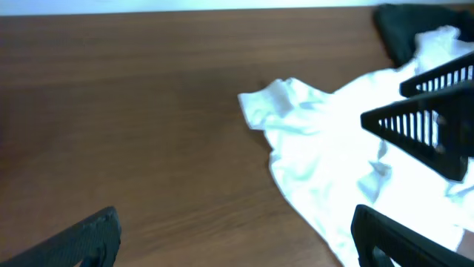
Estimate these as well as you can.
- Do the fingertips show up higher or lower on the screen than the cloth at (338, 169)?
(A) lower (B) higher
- (A)
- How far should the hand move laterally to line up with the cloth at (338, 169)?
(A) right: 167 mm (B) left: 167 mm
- (A)
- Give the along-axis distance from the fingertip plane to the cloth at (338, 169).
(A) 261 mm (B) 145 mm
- (A)
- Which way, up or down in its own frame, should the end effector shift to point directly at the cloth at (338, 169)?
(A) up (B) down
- (B)
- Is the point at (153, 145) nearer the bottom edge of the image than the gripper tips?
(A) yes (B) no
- (B)
